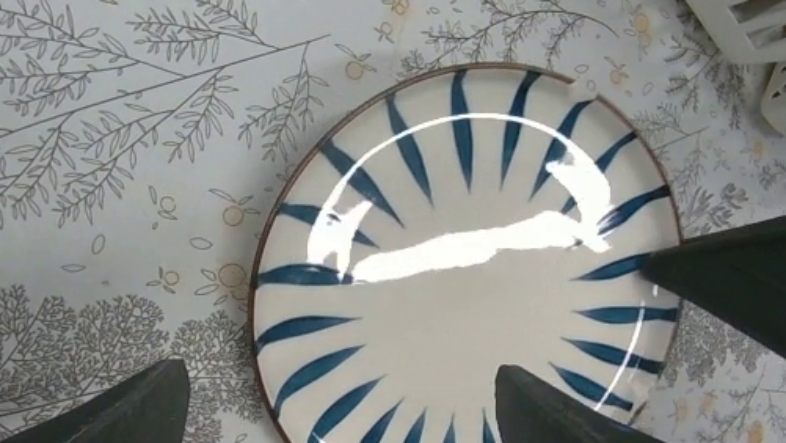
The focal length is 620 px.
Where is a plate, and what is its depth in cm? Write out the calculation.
Location: (460, 291)
Edge pixels: (278, 431), (647, 144)
Size in pixels = sqrt((647 - 278)^2 + (431 - 144)^2) = 467 px
Real size: about 20.6 cm
Distance = focal length * real size / size in pixels = 620 * 20.6 / 467 = 27.3 cm
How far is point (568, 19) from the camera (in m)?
0.338
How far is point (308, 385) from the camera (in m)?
0.260
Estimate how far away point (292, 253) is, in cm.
25.0
